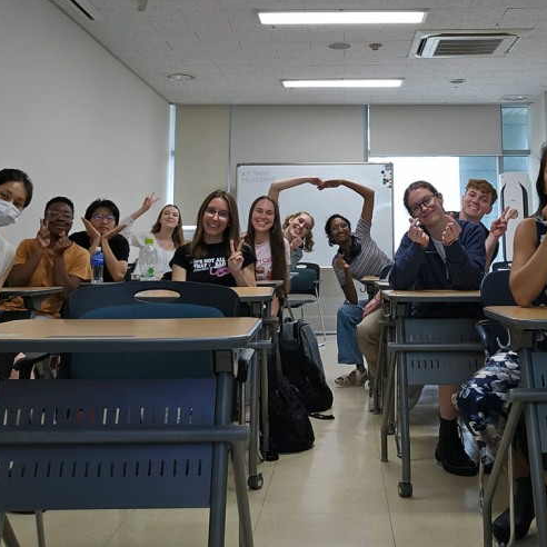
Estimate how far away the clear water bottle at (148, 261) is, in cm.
403.1
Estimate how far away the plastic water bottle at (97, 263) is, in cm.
393.8
